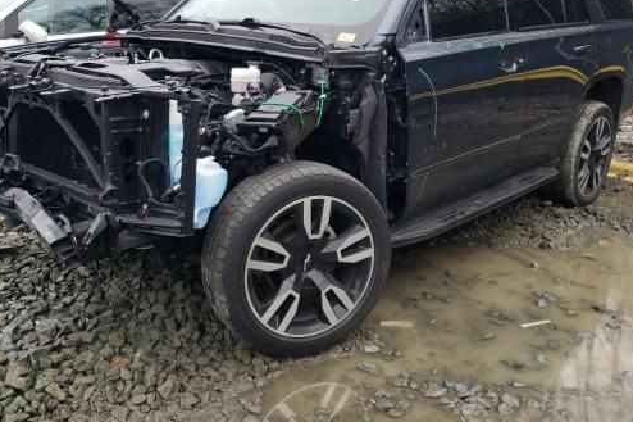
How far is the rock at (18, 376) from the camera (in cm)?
277.3
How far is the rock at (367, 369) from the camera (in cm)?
294.7
